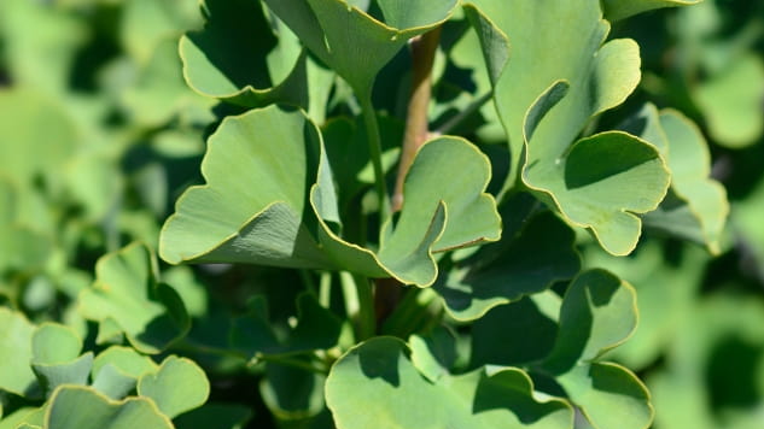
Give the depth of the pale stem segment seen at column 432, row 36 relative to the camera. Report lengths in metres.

0.449

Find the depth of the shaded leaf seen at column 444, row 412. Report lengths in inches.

17.0

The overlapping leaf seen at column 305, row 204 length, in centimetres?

6.1

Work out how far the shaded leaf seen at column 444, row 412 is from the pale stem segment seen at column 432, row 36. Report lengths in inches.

3.0

